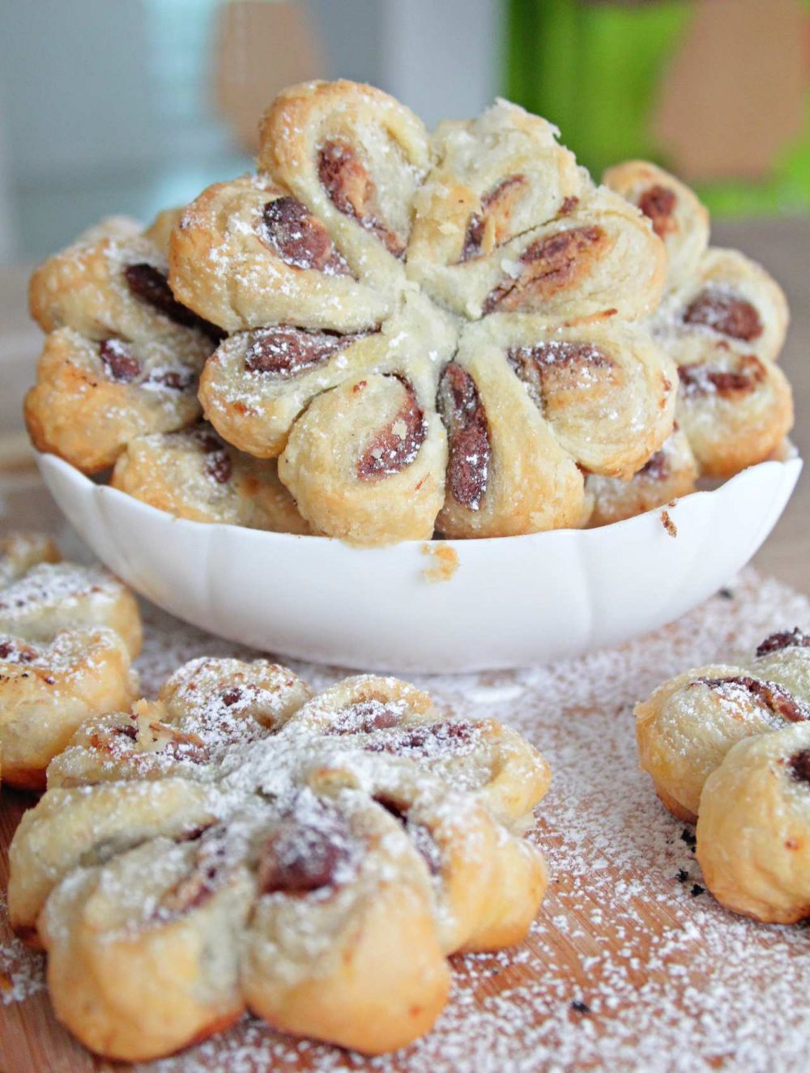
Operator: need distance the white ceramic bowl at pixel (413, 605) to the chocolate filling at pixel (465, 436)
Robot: I get 36 millimetres.
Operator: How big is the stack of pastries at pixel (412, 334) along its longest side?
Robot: Around 154 millimetres long.
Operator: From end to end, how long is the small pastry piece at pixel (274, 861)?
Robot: I'd guess 92 millimetres.
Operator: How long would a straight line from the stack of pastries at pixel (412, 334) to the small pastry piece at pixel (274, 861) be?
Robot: It comes to 124 millimetres.
